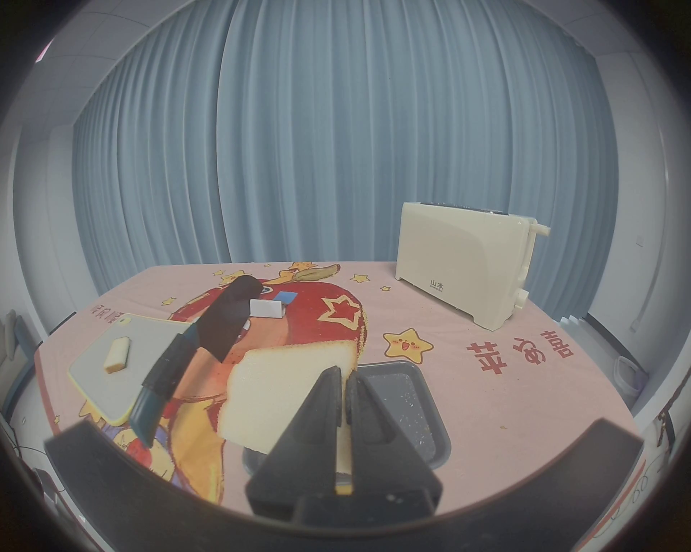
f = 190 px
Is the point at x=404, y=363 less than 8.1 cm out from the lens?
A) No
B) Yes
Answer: A
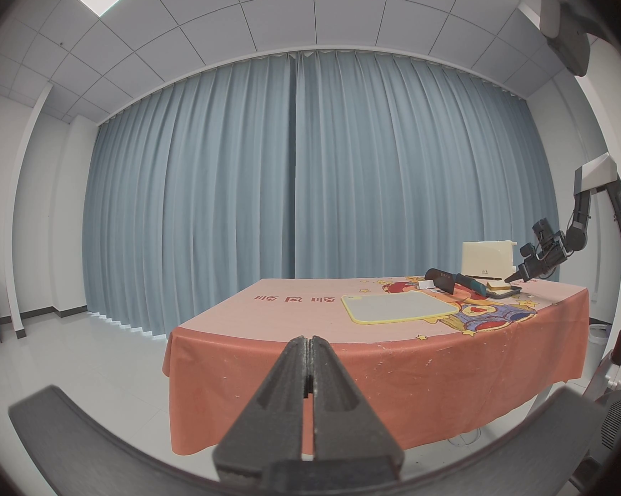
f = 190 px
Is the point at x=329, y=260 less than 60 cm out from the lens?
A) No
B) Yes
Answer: A
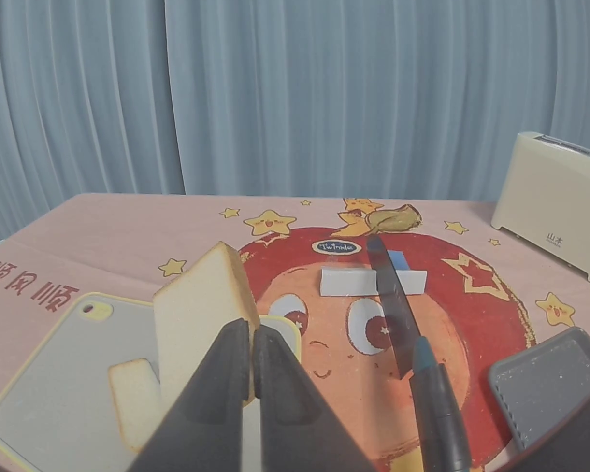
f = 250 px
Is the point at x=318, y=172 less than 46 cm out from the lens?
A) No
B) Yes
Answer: A
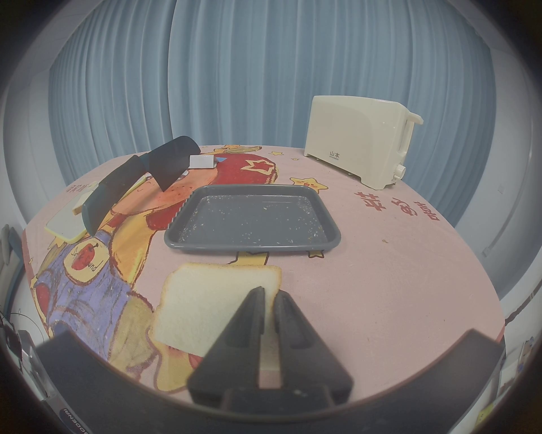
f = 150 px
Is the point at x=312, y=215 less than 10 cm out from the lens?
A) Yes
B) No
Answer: B
